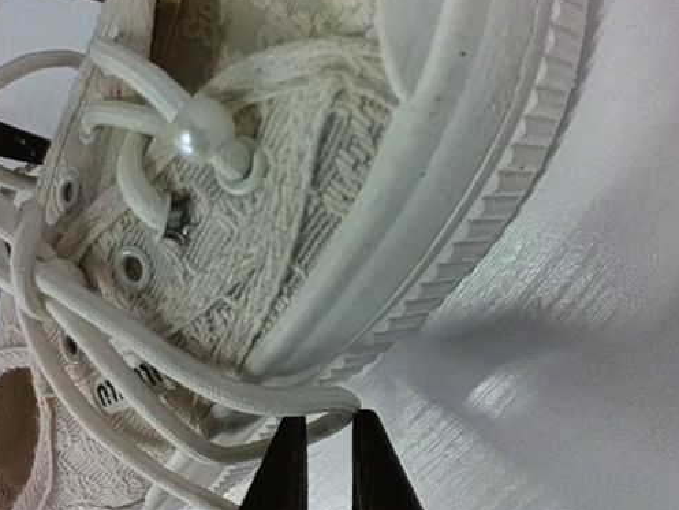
the shoe @ [264, 196] alignment move from the gripper's centerline:
1.2cm left and 5.7cm up.
L/R of the eyelet @ [133, 271] w.r.t. gripper:
Left.
EE-frame vertical error the eyelet @ [133, 271]:
3.7cm up.
depth reading for the shoe @ [264, 196]:
6.8cm.
